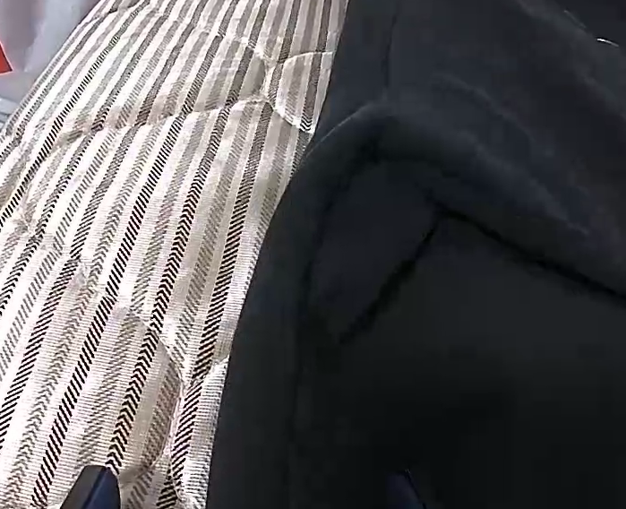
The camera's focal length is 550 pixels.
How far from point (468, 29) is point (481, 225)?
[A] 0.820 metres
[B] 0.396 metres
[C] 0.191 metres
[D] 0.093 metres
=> [D]
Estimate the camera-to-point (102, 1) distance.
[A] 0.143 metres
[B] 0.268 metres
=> [B]
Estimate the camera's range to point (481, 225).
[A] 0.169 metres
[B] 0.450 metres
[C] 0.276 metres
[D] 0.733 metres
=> [A]
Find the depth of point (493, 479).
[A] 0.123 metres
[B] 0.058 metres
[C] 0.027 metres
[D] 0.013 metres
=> [A]
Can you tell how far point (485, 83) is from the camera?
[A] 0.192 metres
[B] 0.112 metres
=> [A]
